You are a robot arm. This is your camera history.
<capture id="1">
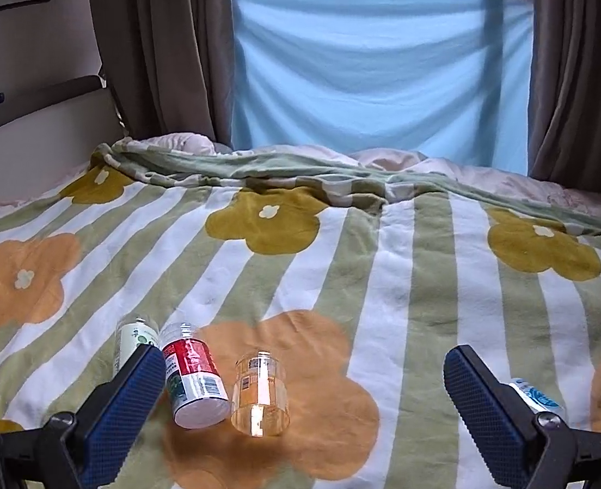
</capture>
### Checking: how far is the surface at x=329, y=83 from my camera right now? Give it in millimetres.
About 1060 millimeters.

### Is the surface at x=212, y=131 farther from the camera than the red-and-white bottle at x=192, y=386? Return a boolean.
True

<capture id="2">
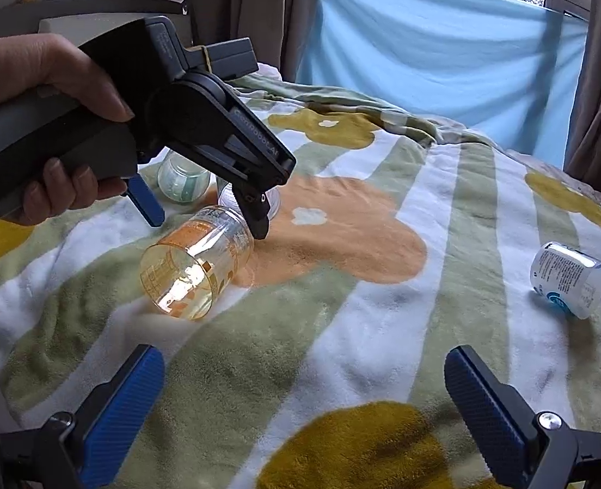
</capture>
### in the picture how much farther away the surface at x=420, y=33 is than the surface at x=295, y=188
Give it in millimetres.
About 546 millimeters.

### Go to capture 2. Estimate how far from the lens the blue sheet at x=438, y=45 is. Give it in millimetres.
About 980 millimeters.

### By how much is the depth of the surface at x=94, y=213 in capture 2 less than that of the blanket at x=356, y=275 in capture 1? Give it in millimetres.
213 millimeters.

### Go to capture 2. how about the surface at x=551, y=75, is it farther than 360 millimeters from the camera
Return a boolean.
True

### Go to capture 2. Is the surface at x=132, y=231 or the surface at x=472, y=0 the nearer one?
The surface at x=132, y=231.

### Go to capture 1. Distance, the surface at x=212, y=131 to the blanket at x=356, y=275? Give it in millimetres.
About 845 millimeters.

